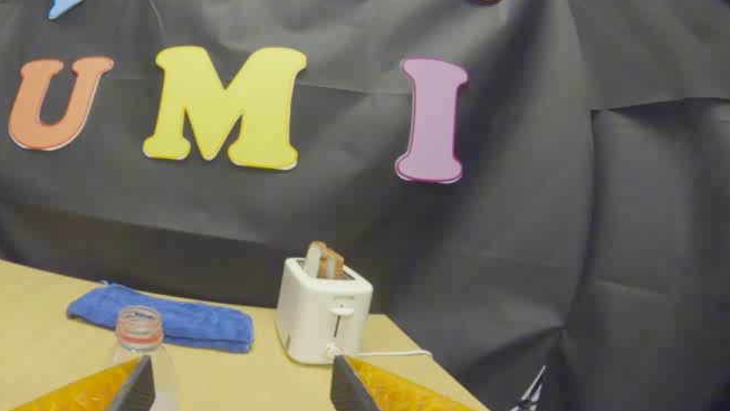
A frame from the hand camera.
How far back from the lens is the spot at (147, 230) (inches)? Answer in JSON. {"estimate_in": 26.4}
What distance is the spot at (186, 18) from the camera at (inches)? Answer in JSON. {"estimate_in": 26.8}
the depth at the spot at (507, 242) (inches)? Answer in JSON. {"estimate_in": 28.5}
Distance of the spot at (276, 297) from the lens (inches)? Answer in JSON. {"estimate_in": 29.4}
Depth ordering question: the spot at (181, 385) in front of the spot at (324, 169) relative to the camera? Answer in JSON. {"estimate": true}
Checking: how far is the spot at (316, 190) from my camera right now (inches)? Answer in JSON. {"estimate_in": 28.3}
If you measured straight from the spot at (507, 242) to the spot at (147, 230) with a ruler, what would you get (inches)? Answer in JSON. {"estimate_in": 30.9}
